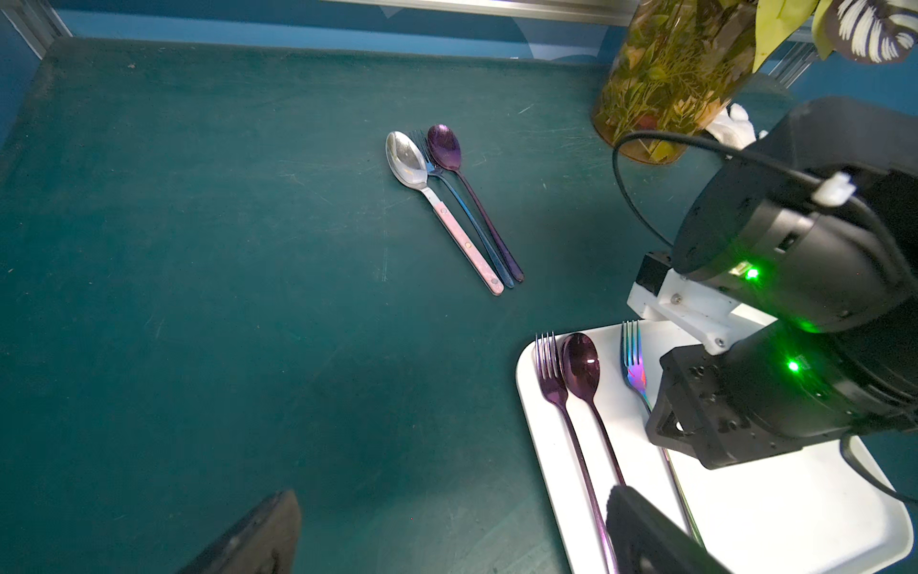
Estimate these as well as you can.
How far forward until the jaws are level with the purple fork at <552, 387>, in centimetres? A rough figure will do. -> 15
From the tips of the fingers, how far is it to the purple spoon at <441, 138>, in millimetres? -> 353
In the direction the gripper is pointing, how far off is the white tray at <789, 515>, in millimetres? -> 101
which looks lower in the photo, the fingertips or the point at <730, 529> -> the point at <730, 529>
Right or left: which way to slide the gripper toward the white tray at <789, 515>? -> right
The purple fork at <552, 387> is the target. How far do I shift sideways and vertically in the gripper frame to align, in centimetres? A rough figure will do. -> 8 right and 9 down
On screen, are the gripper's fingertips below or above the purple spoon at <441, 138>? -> below
